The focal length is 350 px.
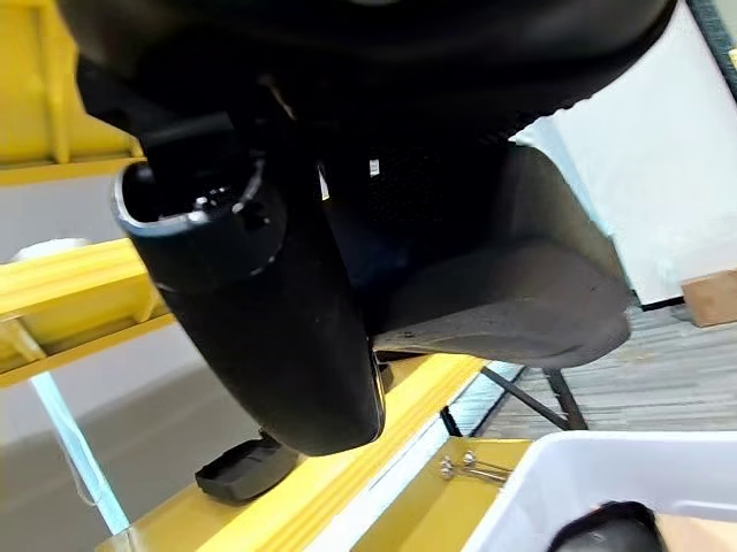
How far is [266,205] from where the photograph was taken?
0.204ft

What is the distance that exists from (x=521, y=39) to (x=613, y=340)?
10.1cm

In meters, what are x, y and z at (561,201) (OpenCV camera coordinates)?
(0.049, -0.022, 0.089)

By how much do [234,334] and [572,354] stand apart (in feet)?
0.337

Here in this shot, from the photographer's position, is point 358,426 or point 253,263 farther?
point 358,426

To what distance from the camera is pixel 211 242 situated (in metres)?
0.061

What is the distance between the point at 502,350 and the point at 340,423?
5.3 centimetres

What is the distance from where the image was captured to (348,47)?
5.1cm

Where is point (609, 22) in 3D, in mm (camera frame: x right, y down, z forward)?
(33, -37, 48)

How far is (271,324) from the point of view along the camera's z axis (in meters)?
0.072

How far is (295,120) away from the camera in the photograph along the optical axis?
6.5 centimetres

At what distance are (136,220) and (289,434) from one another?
0.060 meters

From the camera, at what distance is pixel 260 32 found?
4.9 cm

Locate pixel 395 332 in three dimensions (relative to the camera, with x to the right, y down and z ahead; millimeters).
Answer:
(7, 12, 88)

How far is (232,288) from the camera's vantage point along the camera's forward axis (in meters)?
0.066

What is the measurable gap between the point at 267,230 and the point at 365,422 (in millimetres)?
58

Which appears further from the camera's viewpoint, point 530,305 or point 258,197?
point 530,305

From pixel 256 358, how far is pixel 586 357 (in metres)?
0.105

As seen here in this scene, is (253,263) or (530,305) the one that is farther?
(530,305)

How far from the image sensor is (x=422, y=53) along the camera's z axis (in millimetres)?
53

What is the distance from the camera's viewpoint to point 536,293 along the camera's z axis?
8.6cm
